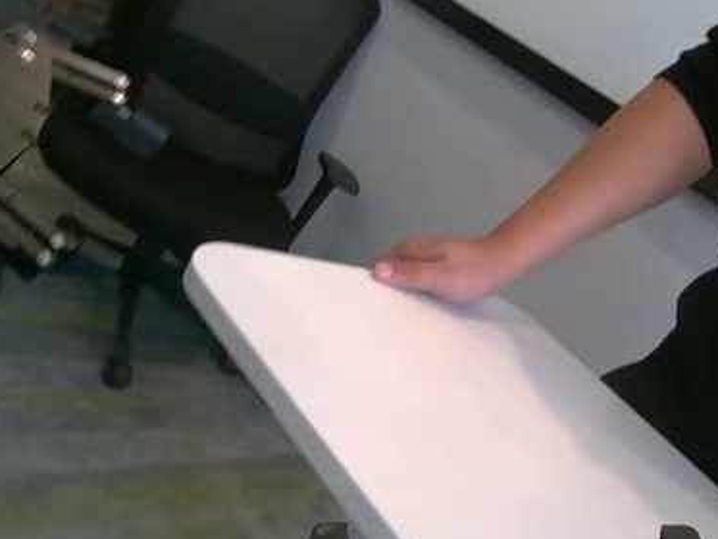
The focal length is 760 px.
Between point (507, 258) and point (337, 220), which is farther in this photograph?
point (337, 220)

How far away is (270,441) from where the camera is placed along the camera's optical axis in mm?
1809

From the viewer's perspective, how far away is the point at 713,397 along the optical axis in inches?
25.19

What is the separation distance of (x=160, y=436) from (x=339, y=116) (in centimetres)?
92.7

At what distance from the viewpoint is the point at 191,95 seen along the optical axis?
196.6cm

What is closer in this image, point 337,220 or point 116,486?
point 116,486

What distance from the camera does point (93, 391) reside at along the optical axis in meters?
1.658

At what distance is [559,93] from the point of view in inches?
62.56

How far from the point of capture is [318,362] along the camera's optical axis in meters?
0.448

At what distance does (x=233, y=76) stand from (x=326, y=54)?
23.5 cm

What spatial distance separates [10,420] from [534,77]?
4.084 feet

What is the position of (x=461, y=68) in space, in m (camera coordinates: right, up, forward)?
(0.239, 0.462, 1.785)

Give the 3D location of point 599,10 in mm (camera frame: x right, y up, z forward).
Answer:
(495, 532, 1560)

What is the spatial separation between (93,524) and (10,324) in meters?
0.580

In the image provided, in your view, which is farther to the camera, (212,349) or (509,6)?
(212,349)

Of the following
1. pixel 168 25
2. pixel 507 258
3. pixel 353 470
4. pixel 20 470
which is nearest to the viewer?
pixel 353 470

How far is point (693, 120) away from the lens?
25.59 inches

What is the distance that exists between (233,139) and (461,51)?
2.010 feet

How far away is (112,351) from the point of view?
68.52 inches

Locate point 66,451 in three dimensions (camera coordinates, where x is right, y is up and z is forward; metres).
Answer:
(-0.543, -0.342, 1.464)

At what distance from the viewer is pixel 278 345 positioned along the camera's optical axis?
442 millimetres

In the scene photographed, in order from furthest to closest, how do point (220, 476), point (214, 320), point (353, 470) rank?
point (220, 476) > point (214, 320) > point (353, 470)

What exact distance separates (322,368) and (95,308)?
5.334 feet
